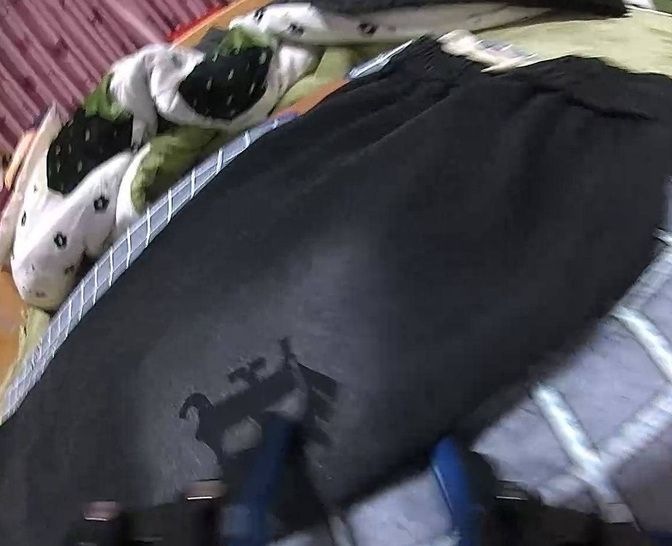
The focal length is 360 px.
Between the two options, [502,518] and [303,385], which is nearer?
[502,518]

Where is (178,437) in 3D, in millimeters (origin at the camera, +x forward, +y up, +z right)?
(134, -68, -70)

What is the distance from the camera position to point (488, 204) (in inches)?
5.19

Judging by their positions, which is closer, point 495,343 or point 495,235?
point 495,343

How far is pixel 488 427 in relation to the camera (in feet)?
0.324

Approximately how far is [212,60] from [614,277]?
543mm

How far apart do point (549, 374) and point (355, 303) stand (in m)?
0.074

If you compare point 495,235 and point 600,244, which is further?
point 495,235

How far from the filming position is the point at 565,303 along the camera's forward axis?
9.6cm

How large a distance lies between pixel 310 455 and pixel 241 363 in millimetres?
52

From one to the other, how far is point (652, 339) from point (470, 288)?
0.068 m

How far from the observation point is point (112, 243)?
1.641 ft

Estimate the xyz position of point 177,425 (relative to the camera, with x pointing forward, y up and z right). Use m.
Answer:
(0.138, -0.064, -0.071)

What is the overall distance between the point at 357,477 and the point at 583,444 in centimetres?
7.1

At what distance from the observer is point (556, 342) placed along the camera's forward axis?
0.091 m

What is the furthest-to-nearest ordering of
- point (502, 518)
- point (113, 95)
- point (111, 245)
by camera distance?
point (111, 245), point (113, 95), point (502, 518)

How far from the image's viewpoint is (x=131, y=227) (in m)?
0.472

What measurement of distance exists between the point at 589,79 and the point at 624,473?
19.0 centimetres

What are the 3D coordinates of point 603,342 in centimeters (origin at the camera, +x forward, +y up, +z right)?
(9.4, -2.0, 8.9)

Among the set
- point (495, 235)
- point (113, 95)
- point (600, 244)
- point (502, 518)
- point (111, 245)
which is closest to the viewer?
point (502, 518)

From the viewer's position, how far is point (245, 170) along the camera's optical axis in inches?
12.80

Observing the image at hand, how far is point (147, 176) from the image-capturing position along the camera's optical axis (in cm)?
46.9

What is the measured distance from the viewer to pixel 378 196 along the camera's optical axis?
0.531 feet
